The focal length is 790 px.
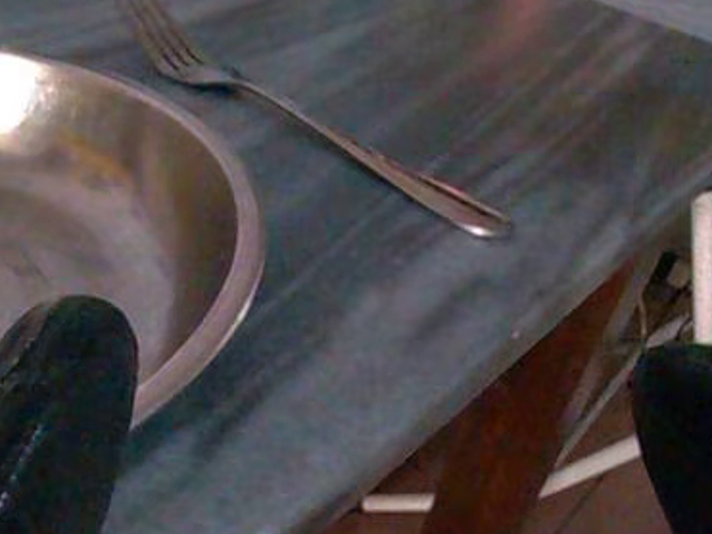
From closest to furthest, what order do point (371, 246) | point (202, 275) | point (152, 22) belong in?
1. point (202, 275)
2. point (371, 246)
3. point (152, 22)

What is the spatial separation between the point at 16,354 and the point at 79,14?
256 mm

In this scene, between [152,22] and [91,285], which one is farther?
[152,22]

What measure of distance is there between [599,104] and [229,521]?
0.819ft

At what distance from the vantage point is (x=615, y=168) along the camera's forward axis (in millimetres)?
278

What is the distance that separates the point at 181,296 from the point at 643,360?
109mm

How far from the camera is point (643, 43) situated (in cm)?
39.7

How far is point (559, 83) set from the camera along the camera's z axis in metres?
0.336

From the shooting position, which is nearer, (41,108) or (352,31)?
(41,108)

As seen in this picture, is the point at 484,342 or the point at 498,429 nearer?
the point at 484,342

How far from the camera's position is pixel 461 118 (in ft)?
0.954

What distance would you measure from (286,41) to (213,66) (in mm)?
55

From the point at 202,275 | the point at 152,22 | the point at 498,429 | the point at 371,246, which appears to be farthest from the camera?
the point at 498,429

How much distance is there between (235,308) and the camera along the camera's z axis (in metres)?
0.148

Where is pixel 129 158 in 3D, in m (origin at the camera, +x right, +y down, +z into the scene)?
(-0.058, -0.028, 0.199)

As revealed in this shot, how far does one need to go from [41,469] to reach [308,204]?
0.525 feet

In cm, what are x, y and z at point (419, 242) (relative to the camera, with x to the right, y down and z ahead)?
(1.8, -0.7, 21.8)

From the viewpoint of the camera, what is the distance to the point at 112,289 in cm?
18.2

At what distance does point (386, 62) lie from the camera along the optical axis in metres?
0.327

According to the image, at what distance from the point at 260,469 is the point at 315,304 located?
0.052 meters

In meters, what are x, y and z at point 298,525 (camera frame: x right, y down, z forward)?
(-0.011, 0.049, 0.145)

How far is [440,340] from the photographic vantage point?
0.188 m

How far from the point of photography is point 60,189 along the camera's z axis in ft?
0.654
